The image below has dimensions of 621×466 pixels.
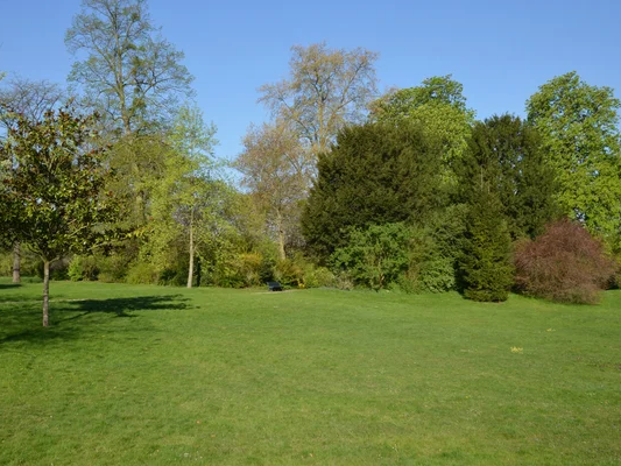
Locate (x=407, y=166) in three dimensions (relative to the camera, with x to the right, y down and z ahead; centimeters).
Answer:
(639, -443, 3297)

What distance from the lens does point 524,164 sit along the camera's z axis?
113 feet

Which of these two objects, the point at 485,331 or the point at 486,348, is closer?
the point at 486,348

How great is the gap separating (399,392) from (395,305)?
687 inches

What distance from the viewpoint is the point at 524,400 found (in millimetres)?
9054

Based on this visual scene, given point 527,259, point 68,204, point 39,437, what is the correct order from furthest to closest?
point 527,259 → point 68,204 → point 39,437

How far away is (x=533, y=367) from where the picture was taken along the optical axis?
12.0 meters

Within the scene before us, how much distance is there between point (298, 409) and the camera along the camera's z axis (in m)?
8.16

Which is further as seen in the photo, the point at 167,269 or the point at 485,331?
the point at 167,269

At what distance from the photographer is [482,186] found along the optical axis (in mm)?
34398

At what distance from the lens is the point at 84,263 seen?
3964cm

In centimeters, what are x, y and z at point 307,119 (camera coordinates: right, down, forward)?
(-31, -967, 4216)

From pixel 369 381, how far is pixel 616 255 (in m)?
31.6

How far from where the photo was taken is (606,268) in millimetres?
29212

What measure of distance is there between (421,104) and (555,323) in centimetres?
2577

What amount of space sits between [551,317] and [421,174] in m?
13.6

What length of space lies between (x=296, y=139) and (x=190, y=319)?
1023 inches

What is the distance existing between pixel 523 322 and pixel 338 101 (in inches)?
1004

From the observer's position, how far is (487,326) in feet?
66.2

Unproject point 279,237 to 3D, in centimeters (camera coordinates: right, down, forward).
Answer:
(-262, 34, 4113)

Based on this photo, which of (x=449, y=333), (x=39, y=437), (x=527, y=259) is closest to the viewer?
(x=39, y=437)

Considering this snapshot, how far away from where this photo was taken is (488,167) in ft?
114
